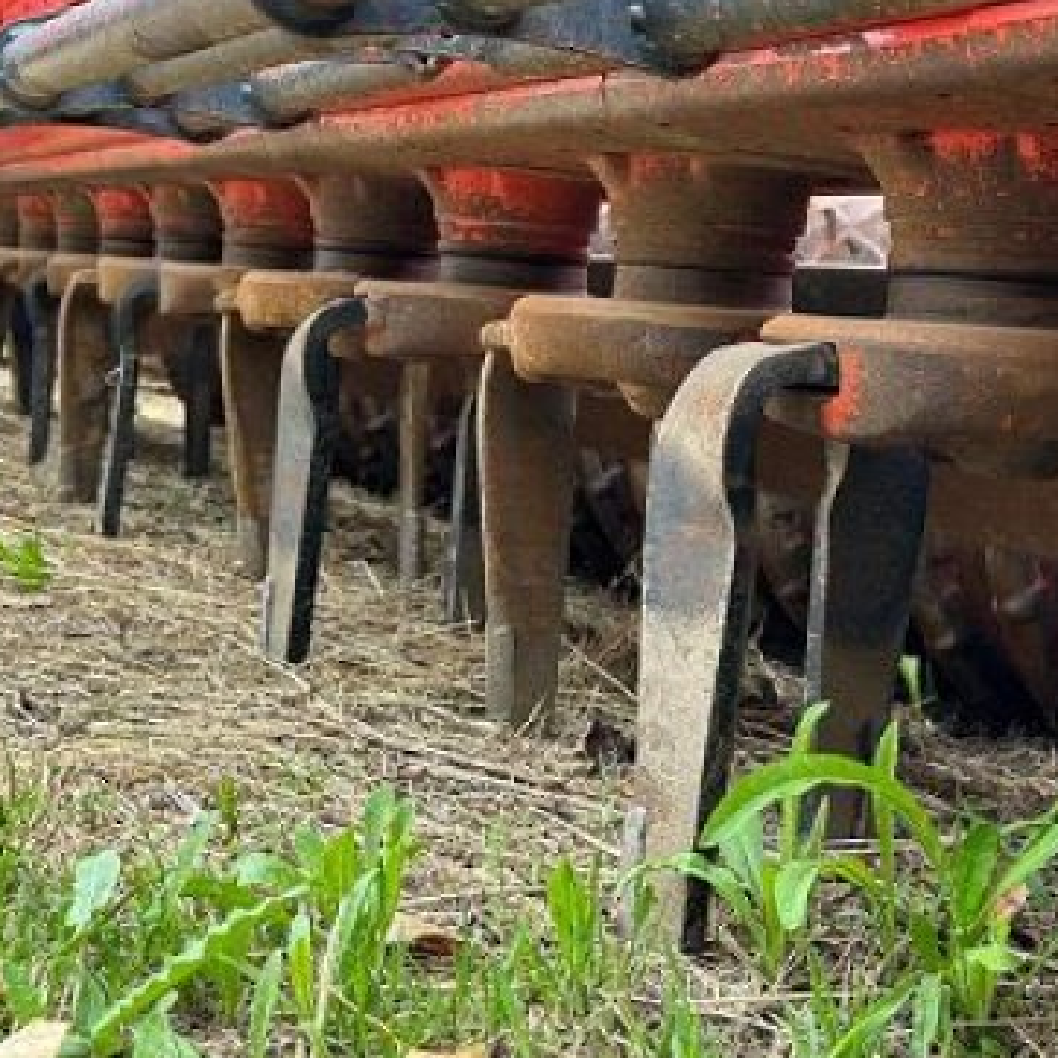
| range to the rusted metal bracket at (702,603) | 6 ft |
| point-to-point distance the surface at (720,495)–the surface at (1056,59) | 1 ft |
| the surface at (1001,51) / the rusted metal bracket at (702,603) distance | 1 ft |
| camera range to the surface at (720,495) | 6 ft |
| camera range to the surface at (1056,59) | 5 ft |
| the surface at (927,217) depth estimate | 6 ft |
